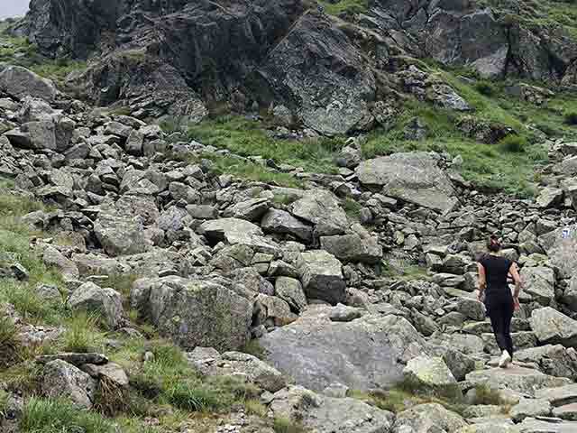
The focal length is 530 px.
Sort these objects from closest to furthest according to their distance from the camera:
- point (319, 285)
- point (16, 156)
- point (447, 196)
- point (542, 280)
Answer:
point (319, 285) < point (542, 280) < point (16, 156) < point (447, 196)

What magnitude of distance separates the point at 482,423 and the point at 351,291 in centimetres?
606

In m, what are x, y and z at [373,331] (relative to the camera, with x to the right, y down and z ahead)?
(1.45, 1.96, 9.02)

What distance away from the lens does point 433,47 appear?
37219 millimetres

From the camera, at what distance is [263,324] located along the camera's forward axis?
8898mm

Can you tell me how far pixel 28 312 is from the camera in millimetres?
6398

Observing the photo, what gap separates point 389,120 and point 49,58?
2372cm

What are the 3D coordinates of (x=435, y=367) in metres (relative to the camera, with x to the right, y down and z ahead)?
(2.20, 2.25, 7.89)

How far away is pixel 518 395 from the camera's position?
7.41 metres

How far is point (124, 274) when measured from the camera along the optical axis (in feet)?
29.2

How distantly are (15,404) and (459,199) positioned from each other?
18.1 meters

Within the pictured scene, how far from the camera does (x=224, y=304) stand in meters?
7.88

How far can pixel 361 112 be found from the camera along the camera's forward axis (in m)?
27.8

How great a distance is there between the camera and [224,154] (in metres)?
22.1

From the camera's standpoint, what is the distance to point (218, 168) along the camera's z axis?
1952cm

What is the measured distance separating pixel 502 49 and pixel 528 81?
9.53 feet

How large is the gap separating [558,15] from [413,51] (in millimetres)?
14867

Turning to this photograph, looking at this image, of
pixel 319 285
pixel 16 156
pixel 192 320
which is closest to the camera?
pixel 192 320

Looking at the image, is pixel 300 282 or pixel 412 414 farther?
pixel 300 282

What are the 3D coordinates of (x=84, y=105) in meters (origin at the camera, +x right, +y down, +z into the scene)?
(-10.18, -5.55, 26.38)

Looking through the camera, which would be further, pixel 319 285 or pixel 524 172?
pixel 524 172

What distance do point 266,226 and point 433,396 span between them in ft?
25.6

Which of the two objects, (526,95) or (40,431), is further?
(526,95)
